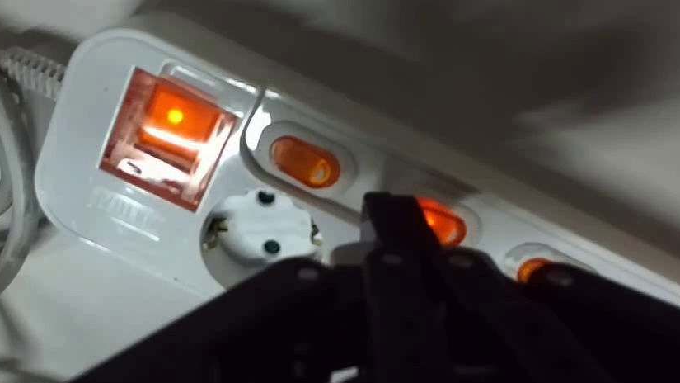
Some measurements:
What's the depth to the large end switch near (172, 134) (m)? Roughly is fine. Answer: 0.17
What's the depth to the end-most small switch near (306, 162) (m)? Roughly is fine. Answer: 0.18
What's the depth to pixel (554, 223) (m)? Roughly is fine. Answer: 0.19
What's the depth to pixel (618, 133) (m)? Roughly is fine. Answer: 0.21
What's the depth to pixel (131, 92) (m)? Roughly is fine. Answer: 0.17
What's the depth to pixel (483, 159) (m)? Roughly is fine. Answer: 0.21
